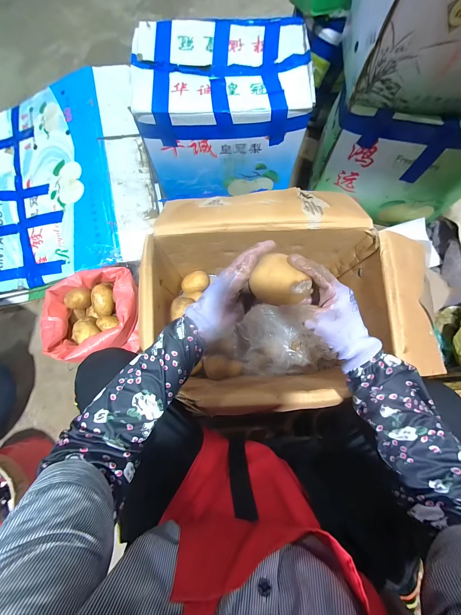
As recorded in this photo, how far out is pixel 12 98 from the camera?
1.055m

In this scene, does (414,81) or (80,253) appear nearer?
(414,81)

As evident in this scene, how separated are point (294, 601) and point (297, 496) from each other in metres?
0.178

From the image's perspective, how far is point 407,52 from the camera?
457 mm

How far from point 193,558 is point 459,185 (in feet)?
3.307

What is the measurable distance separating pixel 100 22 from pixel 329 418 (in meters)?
1.802

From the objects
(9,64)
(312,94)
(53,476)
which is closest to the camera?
(53,476)

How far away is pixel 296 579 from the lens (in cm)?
22.0

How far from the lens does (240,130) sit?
24.25 inches

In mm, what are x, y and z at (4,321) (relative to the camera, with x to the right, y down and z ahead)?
(-836, 49, 882)

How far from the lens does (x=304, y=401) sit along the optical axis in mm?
422

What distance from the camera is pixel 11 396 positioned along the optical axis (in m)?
0.721

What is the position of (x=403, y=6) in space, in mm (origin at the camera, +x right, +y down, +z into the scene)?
(303, -528, 411)

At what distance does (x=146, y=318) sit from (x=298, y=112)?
1.971ft

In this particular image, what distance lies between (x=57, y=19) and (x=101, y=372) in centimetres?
167.0

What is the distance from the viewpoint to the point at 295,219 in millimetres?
473

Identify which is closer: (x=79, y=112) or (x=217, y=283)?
(x=217, y=283)

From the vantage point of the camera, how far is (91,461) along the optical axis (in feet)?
0.863

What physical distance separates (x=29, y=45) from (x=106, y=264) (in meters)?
1.209

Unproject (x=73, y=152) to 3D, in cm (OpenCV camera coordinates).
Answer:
(-53.2, -52.5, 80.0)

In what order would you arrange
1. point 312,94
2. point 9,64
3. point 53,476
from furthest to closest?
point 9,64
point 312,94
point 53,476

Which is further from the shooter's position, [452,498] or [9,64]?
[9,64]

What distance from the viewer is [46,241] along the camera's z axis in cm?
78.2
